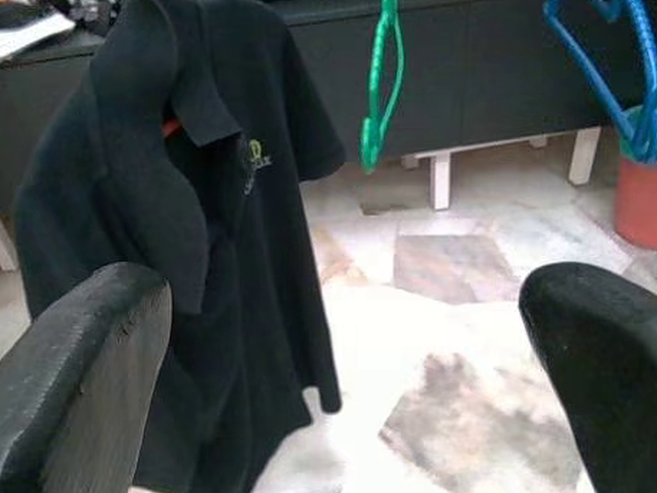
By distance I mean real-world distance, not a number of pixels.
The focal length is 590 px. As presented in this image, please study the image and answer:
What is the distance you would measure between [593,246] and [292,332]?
2.805 feet

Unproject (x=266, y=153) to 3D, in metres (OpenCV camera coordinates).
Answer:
(-0.062, -0.093, 0.580)

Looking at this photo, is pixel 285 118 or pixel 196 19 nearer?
pixel 196 19

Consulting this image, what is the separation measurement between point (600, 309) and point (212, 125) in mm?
399

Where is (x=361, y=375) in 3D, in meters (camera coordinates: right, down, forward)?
(0.061, 0.241, 1.078)

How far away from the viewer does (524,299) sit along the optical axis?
104 millimetres

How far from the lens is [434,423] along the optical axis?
98.2 cm

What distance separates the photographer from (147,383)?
9.4 centimetres

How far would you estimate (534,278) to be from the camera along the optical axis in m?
0.10

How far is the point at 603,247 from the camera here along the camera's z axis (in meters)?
1.32

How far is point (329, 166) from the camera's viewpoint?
0.69m

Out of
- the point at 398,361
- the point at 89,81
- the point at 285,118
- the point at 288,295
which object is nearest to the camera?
the point at 89,81

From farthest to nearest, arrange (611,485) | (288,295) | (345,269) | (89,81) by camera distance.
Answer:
(345,269) > (288,295) > (89,81) > (611,485)

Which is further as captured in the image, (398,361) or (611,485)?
(398,361)

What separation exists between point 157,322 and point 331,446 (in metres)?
0.92

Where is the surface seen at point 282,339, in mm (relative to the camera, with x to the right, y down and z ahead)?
(-58, 119, 736)

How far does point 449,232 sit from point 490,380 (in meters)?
0.46

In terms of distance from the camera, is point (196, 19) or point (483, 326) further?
point (483, 326)

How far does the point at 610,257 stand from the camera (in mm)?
1288

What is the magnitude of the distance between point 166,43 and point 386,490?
74.0cm

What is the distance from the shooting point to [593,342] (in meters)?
0.08

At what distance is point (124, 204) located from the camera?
1.308 ft
